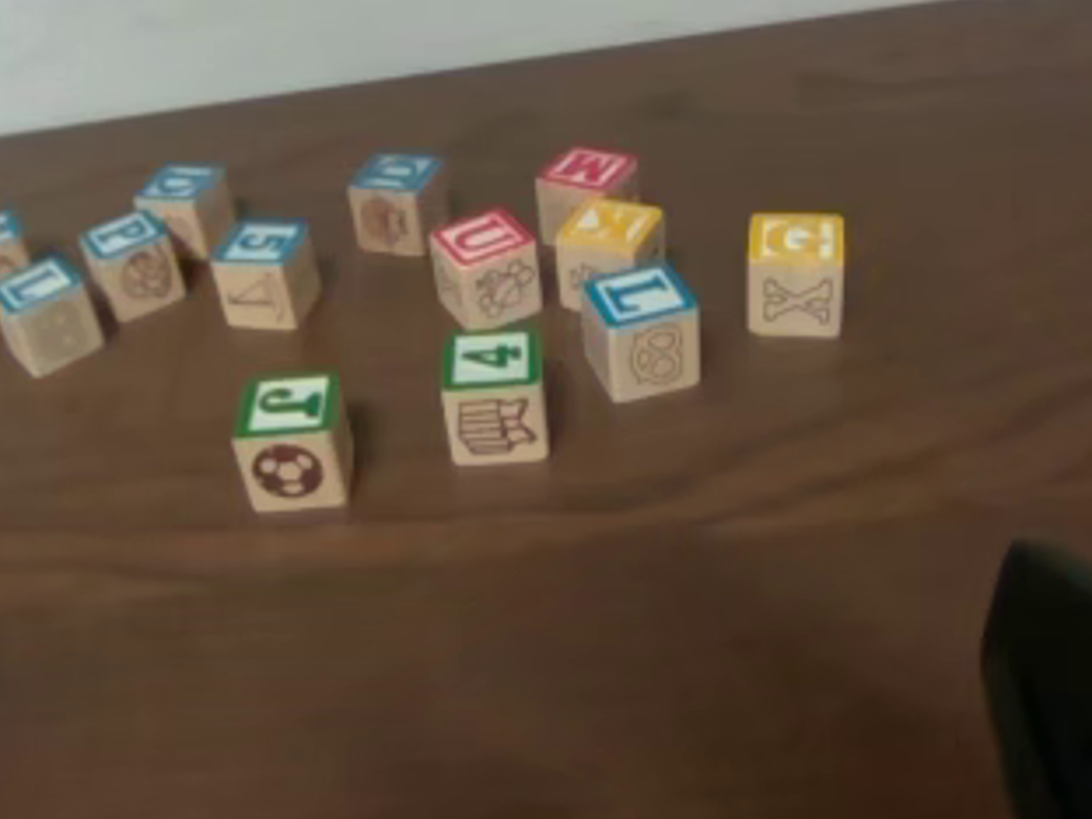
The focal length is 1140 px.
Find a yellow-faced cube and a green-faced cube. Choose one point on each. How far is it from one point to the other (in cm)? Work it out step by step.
Yellow-faced cube: pixel (796, 243), depth ≈ 38.2 cm
Green-faced cube: pixel (491, 362), depth ≈ 34.9 cm
Difference in the image plane ≈ 11.2 cm
Depth difference = 38.2 - 34.9 = 3.3 cm
Total distance = √(difference in the image plane² + depth difference²) = √(11.2² + 3.3²) = 11.7 cm
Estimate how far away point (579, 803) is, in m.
0.26
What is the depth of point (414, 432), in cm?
37.4
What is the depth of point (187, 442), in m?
0.39
